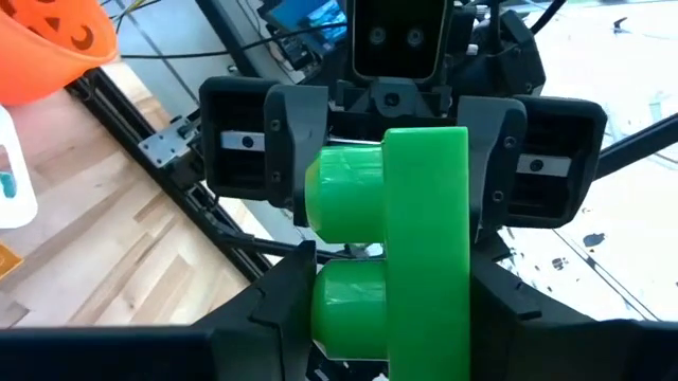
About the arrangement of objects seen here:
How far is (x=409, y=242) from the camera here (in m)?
0.077

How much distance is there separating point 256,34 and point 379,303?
1132mm

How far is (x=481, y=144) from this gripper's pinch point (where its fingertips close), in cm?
6.4

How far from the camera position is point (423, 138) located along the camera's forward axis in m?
0.077

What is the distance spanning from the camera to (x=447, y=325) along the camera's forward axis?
0.250ft

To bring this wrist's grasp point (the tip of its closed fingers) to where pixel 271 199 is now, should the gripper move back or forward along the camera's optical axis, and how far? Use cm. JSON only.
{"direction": "forward", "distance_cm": 5.5}

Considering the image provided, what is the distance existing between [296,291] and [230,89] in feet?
0.395

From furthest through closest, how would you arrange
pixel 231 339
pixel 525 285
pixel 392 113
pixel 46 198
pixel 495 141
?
pixel 46 198, pixel 392 113, pixel 495 141, pixel 525 285, pixel 231 339

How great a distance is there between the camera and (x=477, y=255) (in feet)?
0.292

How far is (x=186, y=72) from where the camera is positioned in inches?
102.53

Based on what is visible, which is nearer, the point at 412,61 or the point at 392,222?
the point at 392,222

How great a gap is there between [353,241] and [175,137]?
25.64 inches

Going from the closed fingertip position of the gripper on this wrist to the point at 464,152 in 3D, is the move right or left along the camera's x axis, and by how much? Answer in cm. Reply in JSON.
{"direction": "right", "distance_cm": 1.7}

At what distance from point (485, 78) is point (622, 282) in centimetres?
441.7

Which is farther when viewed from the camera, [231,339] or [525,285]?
[525,285]

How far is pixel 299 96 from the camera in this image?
14.7 centimetres

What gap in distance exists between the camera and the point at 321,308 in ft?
0.273

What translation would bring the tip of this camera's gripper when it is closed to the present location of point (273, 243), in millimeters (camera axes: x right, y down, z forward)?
(-138, 75, 533)

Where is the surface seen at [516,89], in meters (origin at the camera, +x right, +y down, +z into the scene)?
(0.113, -0.068, 0.222)

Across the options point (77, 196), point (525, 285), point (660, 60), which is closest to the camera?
point (525, 285)

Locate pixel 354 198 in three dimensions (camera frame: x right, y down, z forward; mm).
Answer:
(3, 1, 82)

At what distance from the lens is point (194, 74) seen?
2689 millimetres

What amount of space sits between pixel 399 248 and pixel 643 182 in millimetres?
3921

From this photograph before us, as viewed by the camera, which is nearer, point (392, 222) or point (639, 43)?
point (392, 222)

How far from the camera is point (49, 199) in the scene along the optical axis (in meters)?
0.402

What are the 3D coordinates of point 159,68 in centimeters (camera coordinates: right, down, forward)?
(-122.6, -84.3, 228.8)

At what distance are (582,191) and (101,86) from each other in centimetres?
65.4
